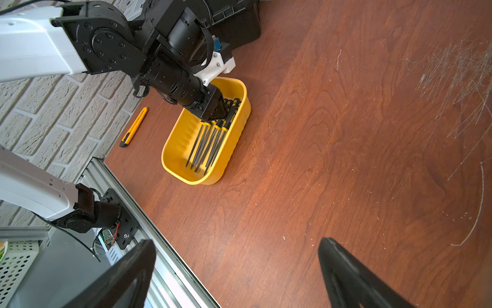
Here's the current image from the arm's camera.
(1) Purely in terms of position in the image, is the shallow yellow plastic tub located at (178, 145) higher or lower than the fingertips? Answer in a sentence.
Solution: In the image, the shallow yellow plastic tub located at (178, 145) appears higher than the fingertips.
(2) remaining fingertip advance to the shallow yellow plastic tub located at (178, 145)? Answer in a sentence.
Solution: Moving straight along its axis, the tool tip reaches the level of the shallow yellow plastic tub located at (178, 145) after 35.0cm.
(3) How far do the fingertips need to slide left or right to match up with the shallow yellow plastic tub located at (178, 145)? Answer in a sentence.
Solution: I need to move sideways to line up with the shallow yellow plastic tub located at (178, 145), and the move is 16.0cm to the left.
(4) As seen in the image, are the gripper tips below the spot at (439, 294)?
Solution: No.
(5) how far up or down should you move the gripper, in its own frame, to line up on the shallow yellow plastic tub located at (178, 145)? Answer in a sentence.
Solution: The up/down move of the end effector in its own frame that lines it up with the shallow yellow plastic tub located at (178, 145) is 10.3cm down.
